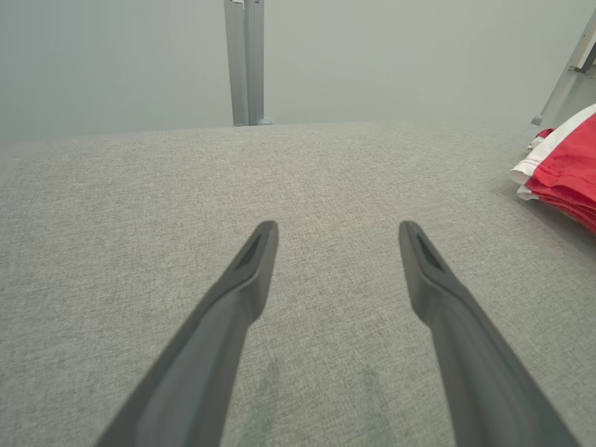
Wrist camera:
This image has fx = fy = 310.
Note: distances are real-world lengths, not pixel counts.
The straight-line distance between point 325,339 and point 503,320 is 11cm.
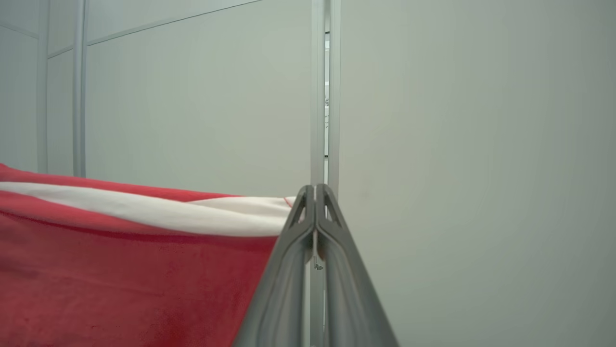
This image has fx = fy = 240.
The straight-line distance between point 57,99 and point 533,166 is 155cm.
